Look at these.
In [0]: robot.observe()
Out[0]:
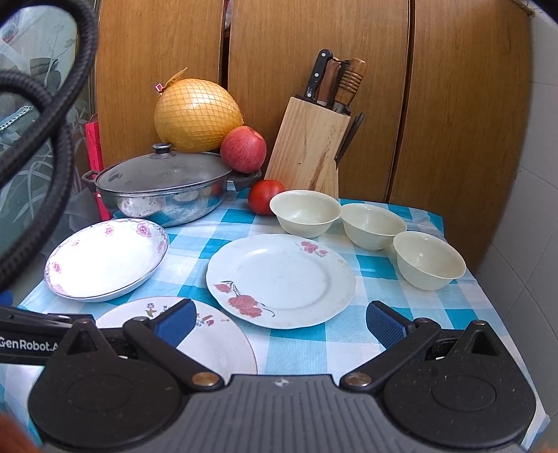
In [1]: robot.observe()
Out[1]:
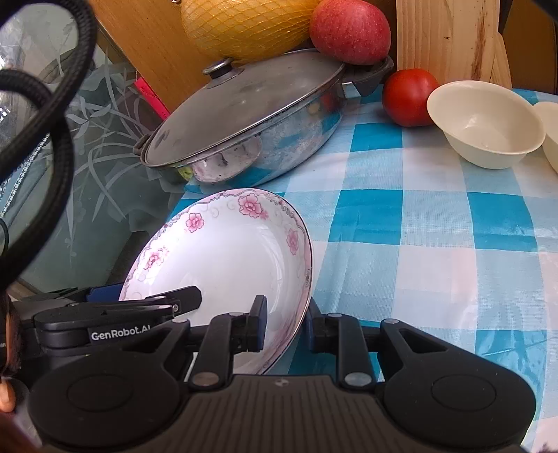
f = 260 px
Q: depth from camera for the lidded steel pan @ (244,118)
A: 19.2 cm.
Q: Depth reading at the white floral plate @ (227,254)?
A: 19.8 cm.
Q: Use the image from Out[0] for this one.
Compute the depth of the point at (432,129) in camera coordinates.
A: 45.9 cm.
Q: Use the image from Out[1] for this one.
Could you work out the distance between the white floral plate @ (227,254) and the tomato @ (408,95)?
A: 22.4 cm.
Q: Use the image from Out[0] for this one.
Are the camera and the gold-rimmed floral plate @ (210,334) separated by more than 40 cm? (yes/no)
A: No.
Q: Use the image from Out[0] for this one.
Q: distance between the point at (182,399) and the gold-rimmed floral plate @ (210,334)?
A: 18.8 cm.
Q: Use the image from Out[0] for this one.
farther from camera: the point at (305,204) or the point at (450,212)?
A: The point at (450,212).
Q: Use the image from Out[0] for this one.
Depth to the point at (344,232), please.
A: 44.3 cm.
